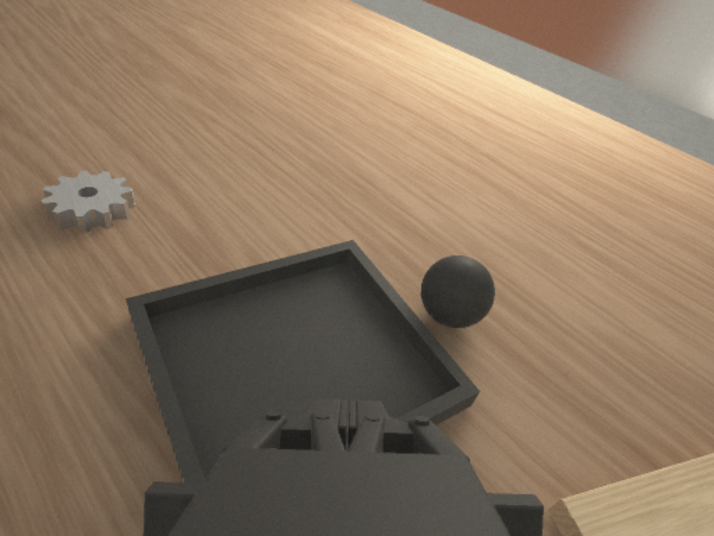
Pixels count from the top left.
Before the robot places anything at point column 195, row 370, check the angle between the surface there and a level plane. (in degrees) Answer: 0
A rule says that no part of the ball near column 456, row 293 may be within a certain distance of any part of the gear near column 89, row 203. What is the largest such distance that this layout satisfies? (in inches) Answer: 7.7
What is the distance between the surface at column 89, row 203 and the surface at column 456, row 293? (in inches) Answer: 9.1
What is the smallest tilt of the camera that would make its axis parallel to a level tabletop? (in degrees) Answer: 42
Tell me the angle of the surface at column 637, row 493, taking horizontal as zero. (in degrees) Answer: 0
